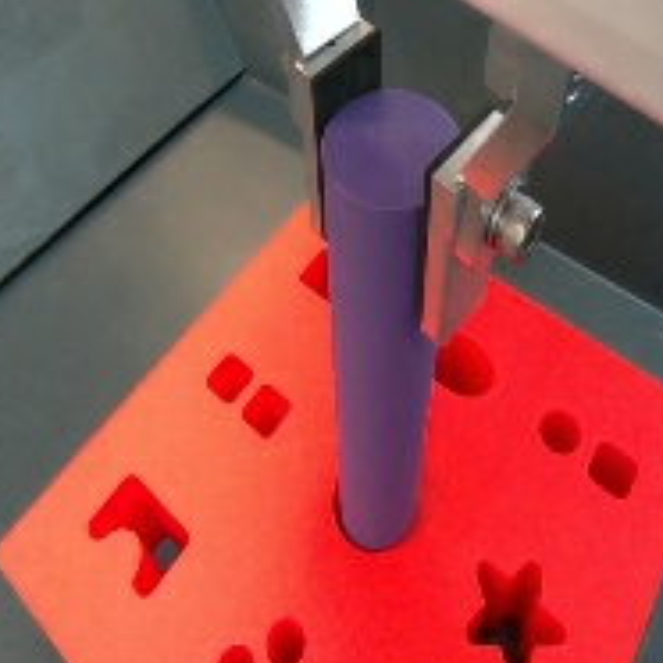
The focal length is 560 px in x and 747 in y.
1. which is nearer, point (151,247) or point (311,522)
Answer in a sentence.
Between point (311,522) and point (151,247), the nearer to the camera turns out to be point (311,522).
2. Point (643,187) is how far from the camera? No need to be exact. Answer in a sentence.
Measured from the camera, point (643,187) is 310 mm away.
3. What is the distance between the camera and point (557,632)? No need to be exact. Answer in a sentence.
The depth of point (557,632) is 205 mm.
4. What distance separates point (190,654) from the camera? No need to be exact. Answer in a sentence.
Seen from the camera, point (190,654) lies at a depth of 210 mm.
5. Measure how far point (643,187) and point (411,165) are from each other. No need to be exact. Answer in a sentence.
The distance from point (643,187) to point (411,165) is 249 mm.
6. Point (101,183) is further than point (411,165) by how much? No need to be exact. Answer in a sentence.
In this image, point (101,183) is behind point (411,165) by roughly 295 mm.
